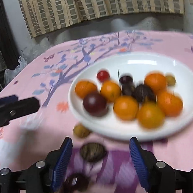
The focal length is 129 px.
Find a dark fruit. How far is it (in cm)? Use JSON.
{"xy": [93, 152], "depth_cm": 16.2}
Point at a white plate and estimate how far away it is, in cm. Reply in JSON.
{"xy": [152, 60], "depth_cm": 29.1}
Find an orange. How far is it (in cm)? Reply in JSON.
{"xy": [150, 115], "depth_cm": 15.9}
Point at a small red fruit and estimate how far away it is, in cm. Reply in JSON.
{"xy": [102, 75], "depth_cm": 27.3}
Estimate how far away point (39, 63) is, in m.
0.530
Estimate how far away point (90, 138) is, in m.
0.198
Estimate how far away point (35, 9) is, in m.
0.801
